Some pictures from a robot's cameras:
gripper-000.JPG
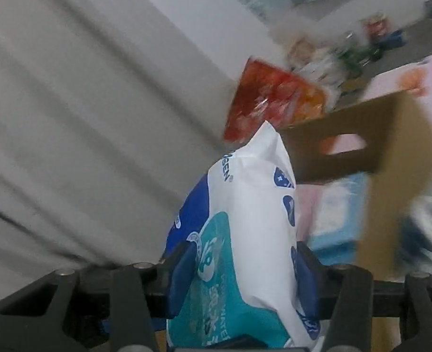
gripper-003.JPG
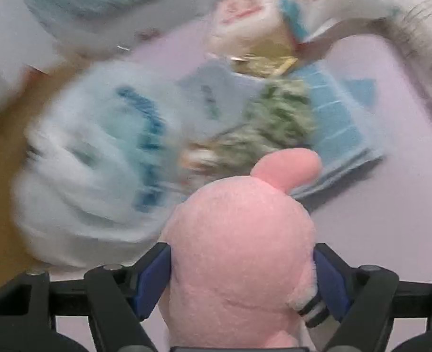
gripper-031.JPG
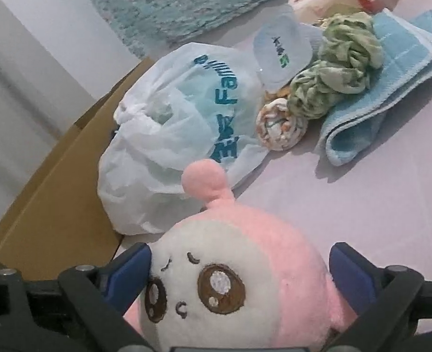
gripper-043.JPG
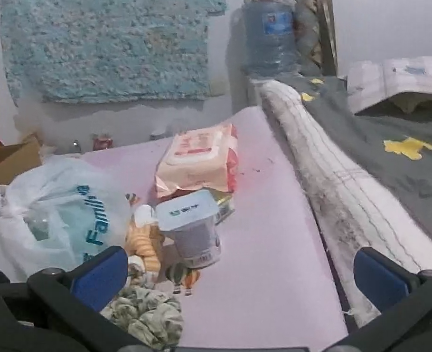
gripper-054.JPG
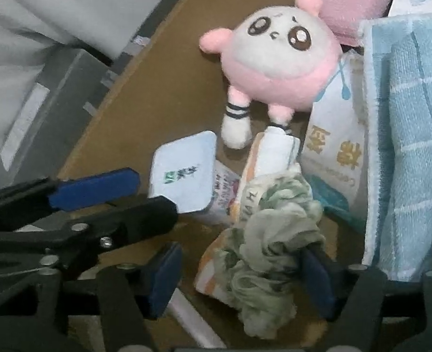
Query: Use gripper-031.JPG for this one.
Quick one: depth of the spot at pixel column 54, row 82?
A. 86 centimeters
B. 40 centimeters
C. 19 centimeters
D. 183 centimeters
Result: D.
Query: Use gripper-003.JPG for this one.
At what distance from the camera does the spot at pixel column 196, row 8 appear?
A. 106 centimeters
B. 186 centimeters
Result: B.
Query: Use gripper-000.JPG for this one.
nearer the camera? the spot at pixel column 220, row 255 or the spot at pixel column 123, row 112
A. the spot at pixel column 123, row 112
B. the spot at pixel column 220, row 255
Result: B.
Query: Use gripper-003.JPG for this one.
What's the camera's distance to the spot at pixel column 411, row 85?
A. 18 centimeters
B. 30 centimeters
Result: B.
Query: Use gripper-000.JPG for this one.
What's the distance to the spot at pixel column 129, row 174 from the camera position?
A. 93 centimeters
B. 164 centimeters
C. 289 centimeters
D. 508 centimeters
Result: B.
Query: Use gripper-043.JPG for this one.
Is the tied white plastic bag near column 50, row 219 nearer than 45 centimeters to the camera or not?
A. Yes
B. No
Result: A.
